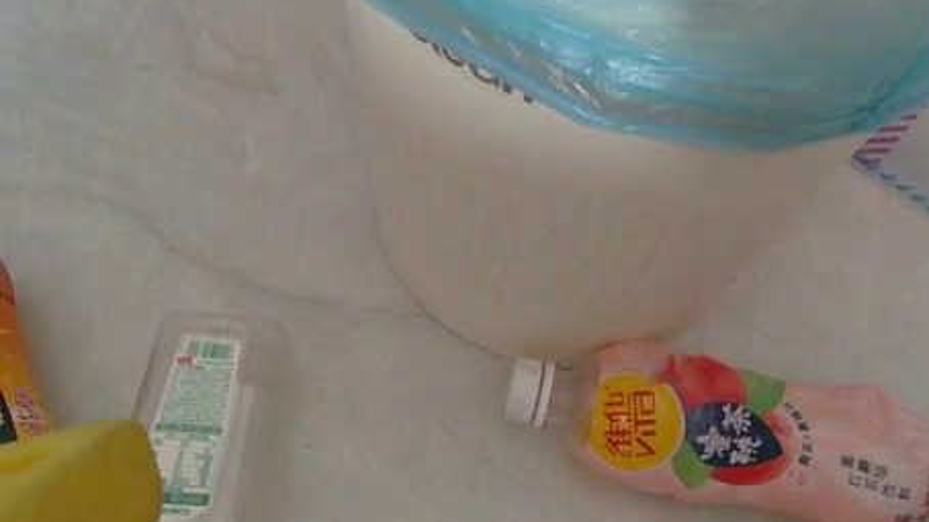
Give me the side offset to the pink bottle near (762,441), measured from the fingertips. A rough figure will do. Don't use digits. right ninety-seven millimetres
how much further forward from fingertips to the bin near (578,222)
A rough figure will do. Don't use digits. one hundred eighty-eight millimetres
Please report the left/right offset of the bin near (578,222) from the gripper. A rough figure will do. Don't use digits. right nine millimetres
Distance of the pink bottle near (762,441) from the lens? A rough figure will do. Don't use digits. three hundred sixty-nine millimetres
